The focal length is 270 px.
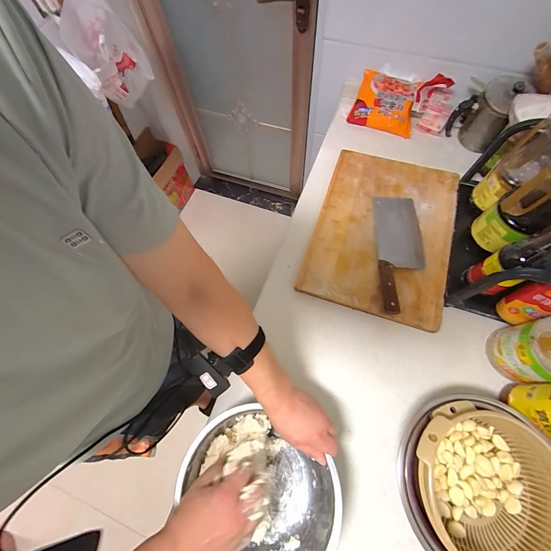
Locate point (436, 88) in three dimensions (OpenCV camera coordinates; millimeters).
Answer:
(431, -500, 717)

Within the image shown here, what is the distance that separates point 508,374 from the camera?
1.668ft

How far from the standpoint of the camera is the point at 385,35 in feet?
2.873

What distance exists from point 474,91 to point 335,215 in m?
0.507

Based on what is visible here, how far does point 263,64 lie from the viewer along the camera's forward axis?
3.311 ft

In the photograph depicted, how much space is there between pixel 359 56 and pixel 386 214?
51.2 centimetres

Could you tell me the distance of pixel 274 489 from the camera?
471 mm

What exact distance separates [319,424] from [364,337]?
0.226 m

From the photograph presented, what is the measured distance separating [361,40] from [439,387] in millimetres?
892

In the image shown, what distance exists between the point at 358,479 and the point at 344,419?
0.094 metres

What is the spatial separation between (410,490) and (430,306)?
0.331m

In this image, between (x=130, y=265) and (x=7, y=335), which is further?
(x=130, y=265)

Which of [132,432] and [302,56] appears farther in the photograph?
[302,56]

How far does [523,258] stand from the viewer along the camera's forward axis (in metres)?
0.454

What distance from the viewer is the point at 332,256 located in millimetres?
625

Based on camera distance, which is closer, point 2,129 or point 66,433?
point 2,129

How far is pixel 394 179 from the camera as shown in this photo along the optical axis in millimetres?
696

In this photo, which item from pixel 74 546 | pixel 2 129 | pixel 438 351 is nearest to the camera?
pixel 2 129

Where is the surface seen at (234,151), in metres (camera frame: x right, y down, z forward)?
(-0.228, -0.688, 1.493)

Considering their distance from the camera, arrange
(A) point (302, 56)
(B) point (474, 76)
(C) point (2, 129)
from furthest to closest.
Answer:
1. (A) point (302, 56)
2. (B) point (474, 76)
3. (C) point (2, 129)

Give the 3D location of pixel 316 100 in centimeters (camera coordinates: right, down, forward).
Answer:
(16.3, -70.1, 107.7)

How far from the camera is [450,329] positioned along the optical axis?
1.869ft

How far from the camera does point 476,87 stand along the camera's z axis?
0.698 m
